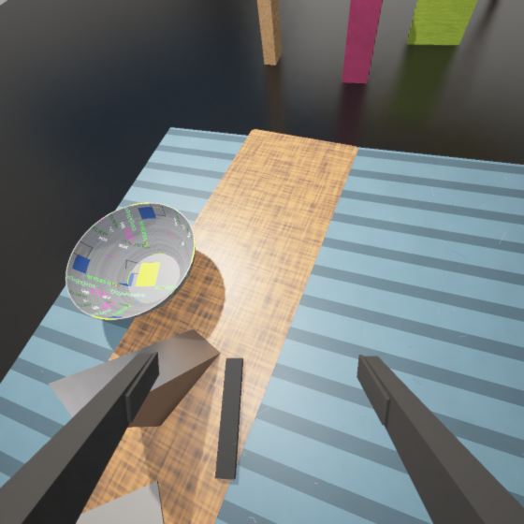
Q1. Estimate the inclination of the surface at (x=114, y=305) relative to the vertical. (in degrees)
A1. 39

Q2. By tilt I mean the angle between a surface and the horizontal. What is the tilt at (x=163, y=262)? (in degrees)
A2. 0

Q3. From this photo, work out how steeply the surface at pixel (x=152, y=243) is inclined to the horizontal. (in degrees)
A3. 48

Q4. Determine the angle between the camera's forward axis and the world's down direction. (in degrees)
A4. 30

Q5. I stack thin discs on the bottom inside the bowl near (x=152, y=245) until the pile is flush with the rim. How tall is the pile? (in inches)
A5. 2.6

